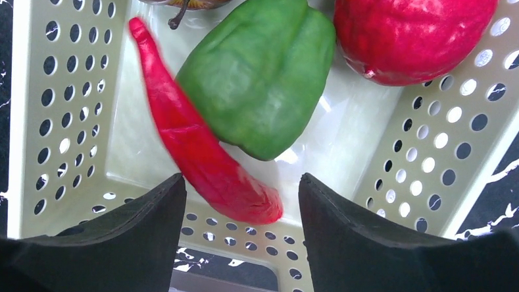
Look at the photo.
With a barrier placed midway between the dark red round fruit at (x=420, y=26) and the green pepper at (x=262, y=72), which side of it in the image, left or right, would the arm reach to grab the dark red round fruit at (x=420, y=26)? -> Right
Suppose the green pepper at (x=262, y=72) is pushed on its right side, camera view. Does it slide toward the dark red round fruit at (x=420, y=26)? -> No
